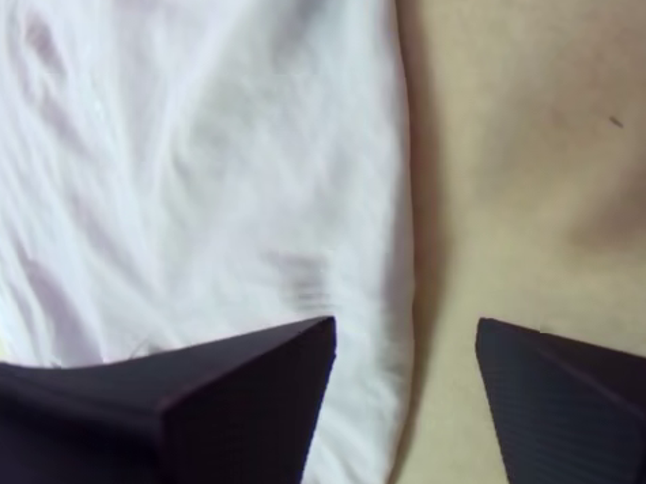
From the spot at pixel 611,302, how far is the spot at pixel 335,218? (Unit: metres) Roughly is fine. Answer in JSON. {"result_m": 0.09}
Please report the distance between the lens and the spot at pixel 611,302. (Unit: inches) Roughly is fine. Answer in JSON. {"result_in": 4}
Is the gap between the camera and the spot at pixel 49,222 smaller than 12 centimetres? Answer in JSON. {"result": false}
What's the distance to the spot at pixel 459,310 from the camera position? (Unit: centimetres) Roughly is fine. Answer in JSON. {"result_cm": 14}
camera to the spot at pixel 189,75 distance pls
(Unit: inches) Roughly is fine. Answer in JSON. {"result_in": 7}
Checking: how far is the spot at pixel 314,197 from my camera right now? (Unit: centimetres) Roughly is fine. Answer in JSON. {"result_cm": 15}
